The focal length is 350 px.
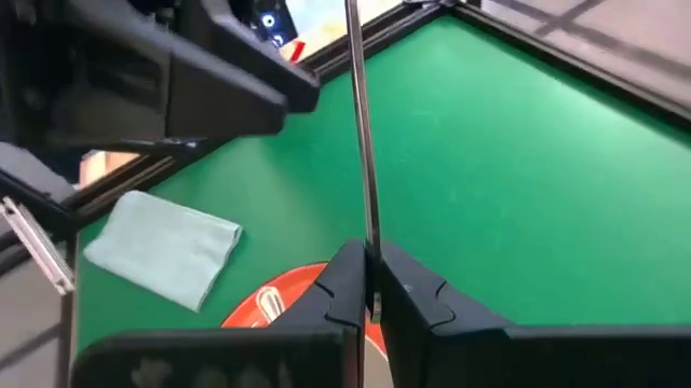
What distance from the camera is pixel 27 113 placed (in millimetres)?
104

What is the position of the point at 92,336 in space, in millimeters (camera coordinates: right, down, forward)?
(-317, 180, 438)

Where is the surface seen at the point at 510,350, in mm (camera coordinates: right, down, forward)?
(19, 18, 39)

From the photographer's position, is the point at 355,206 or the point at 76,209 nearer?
the point at 355,206

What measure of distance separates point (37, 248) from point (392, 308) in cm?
62.1

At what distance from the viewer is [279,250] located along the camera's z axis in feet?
1.416

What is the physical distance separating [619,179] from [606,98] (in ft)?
0.409

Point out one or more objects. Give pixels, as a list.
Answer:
- fork (362, 129)

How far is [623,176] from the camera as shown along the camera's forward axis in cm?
36.2

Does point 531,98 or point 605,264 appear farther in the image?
point 531,98

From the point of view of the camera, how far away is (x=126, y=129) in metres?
0.114

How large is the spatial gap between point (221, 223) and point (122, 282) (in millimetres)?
162

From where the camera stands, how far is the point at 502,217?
374 millimetres

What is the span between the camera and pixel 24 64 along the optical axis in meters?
0.098

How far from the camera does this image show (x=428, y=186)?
42.4 cm

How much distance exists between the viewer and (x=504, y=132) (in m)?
0.439

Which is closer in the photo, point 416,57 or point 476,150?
point 476,150

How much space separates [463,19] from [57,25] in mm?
625
